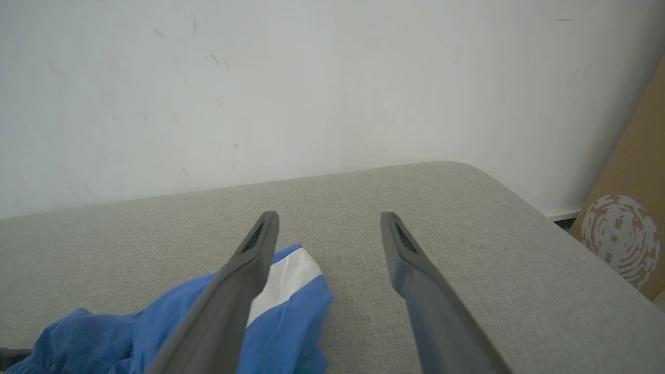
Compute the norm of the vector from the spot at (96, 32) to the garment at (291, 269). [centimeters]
51.5 cm
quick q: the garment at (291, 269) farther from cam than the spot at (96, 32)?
no
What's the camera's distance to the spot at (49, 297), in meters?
0.258 m
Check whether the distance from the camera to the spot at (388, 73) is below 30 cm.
no
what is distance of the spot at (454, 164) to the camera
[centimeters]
49.6 cm
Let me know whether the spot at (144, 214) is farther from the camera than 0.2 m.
yes
